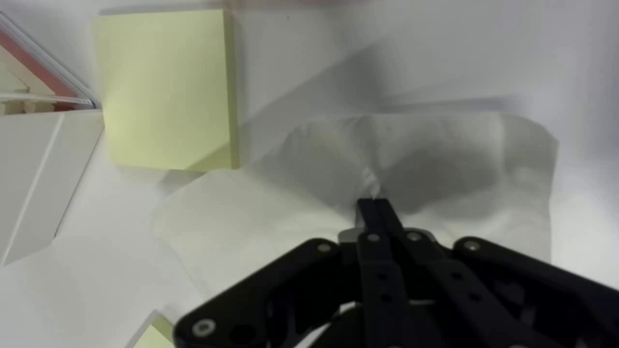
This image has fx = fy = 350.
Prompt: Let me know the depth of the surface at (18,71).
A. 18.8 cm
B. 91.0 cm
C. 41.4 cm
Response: A.

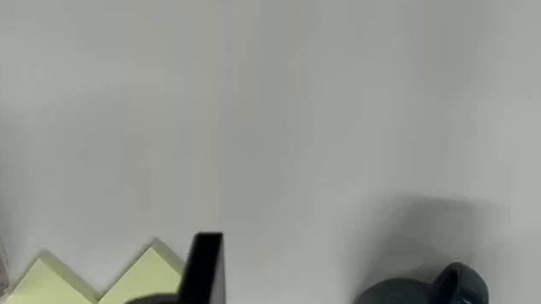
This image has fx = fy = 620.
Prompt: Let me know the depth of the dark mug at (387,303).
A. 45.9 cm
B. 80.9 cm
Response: A.

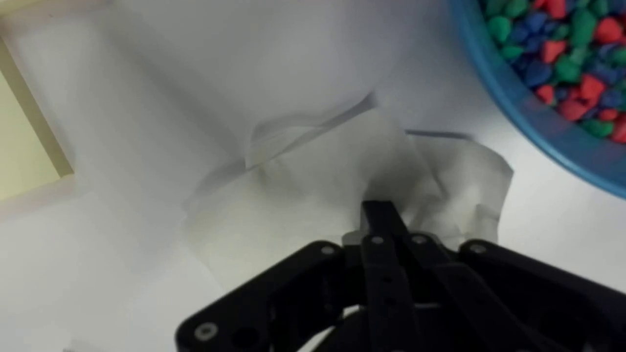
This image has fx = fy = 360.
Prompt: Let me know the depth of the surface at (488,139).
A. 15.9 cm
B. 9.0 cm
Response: A.

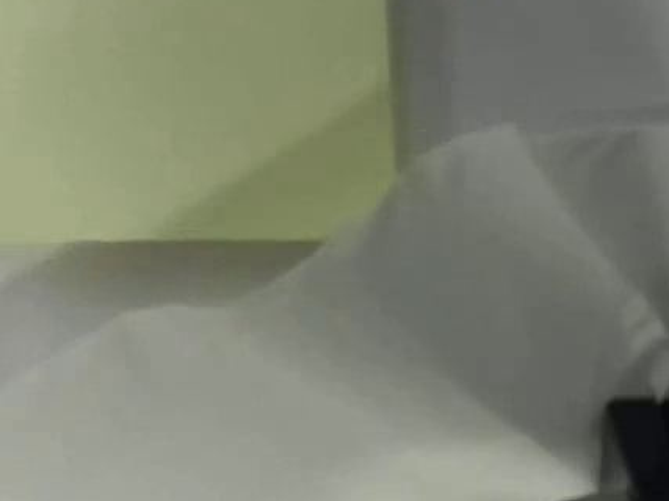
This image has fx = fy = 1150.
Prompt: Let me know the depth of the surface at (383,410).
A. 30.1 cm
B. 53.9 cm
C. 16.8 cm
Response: C.

